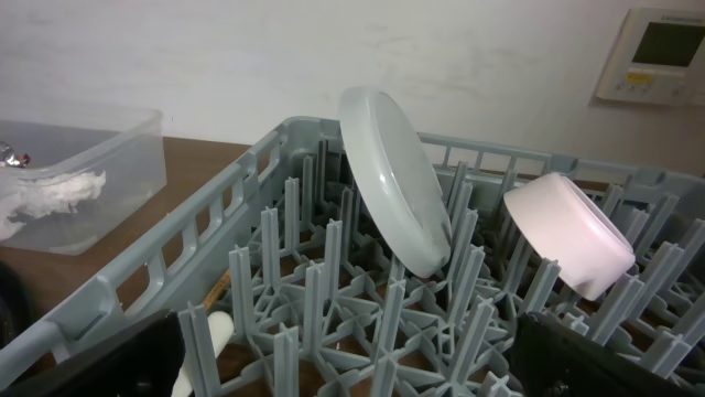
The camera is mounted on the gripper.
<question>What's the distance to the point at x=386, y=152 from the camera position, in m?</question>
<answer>It's roughly 0.26 m from the lens.</answer>
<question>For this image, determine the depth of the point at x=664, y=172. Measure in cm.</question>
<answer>Estimated at 42 cm.</answer>
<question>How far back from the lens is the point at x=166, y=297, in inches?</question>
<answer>About 9 in.</answer>
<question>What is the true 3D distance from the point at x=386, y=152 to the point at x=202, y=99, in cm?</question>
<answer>That's roughly 47 cm.</answer>
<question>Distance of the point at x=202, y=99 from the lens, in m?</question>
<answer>I'd estimate 0.61 m.</answer>
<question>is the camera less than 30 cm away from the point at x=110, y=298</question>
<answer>Yes.</answer>
